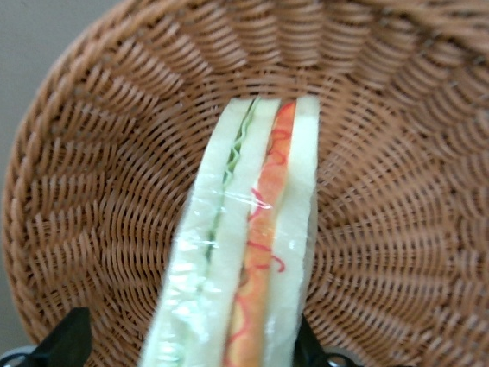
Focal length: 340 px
Q1. Which side of the basket at (92, 167) would you tap to send it away from the middle of the picture, right or left?
A1. Right

Q2. Suppose the arm on whichever side of the frame is closer handles the basket at (92, 167). Is that the right-side arm?
A2. No

